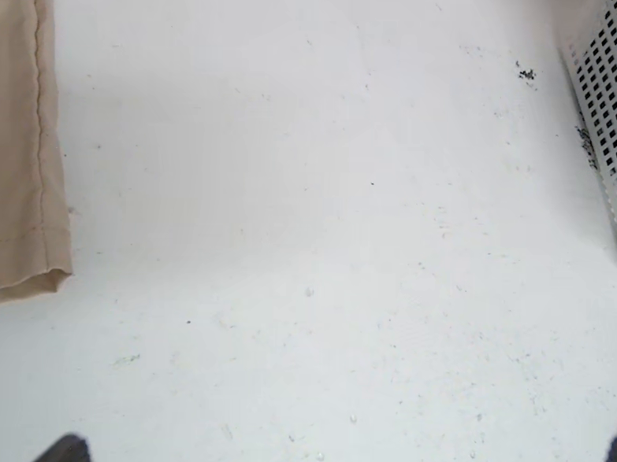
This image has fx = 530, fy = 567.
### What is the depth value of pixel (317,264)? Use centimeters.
Depth: 34.0 cm.

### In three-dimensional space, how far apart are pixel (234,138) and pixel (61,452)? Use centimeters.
Around 26.6 cm.

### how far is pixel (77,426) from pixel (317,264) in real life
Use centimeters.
The distance is about 14.9 cm.

